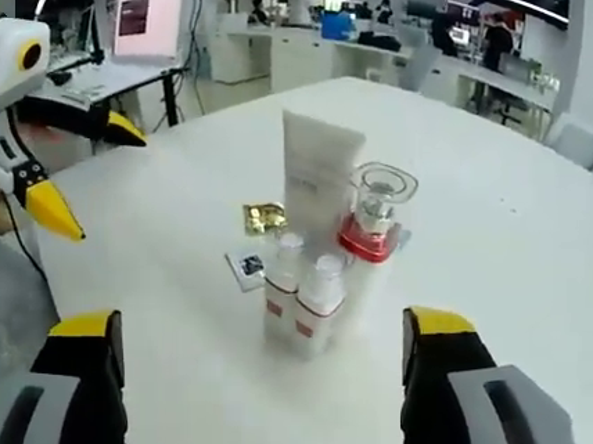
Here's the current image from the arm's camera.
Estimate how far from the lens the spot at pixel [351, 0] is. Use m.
4.109 meters

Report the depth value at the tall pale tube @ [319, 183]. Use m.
0.195 meters

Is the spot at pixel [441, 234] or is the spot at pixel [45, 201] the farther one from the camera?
the spot at pixel [441, 234]

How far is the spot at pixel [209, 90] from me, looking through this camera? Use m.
3.211 meters

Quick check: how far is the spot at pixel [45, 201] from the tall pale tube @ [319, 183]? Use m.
0.172 meters

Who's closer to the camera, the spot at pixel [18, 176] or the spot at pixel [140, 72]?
the spot at pixel [18, 176]

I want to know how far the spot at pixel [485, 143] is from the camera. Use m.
0.669 meters

